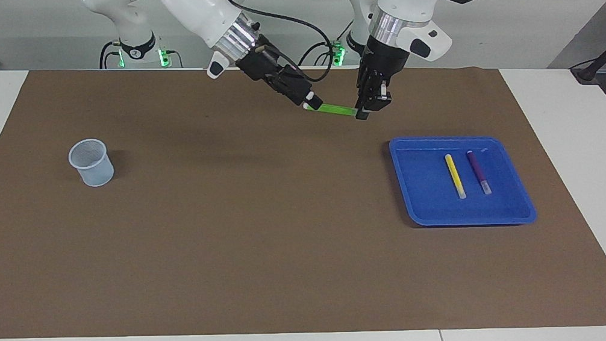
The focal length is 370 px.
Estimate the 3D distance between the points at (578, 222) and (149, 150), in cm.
114.8
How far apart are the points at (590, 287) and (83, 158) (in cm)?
127.4
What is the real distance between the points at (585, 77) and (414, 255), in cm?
95.8
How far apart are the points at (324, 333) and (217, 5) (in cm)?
68.8
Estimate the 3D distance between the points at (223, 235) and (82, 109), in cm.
60.3
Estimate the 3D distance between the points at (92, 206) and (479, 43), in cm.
208.7
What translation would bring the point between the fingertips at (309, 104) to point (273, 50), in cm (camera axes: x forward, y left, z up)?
-6.9, 7.4, 8.9
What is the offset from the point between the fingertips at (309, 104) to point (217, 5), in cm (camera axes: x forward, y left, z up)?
-11.6, 17.0, 15.4
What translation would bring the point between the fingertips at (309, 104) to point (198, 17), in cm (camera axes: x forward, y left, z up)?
-11.6, 20.2, 13.4
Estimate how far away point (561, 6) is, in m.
1.85
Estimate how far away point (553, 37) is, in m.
2.01
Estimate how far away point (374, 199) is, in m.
0.97
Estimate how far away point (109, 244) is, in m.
0.89
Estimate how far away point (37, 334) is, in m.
0.78
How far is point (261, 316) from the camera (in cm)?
80.3
